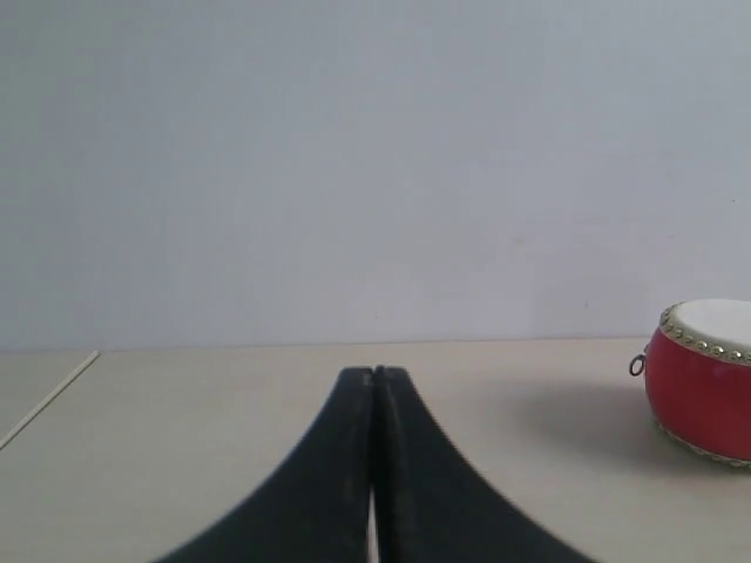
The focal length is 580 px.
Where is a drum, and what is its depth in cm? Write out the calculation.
Position in the image: (704, 375)
Edge pixels: (689, 302), (689, 446)
Span in the image = 446 − 302 = 144 px
Real span ≈ 12.0 cm
Depth = focal length × real span ÷ span in the image = 580 × 12.0 ÷ 144 = 48.3 cm
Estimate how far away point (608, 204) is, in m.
0.63
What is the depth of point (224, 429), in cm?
54.8
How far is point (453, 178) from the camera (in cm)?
62.3
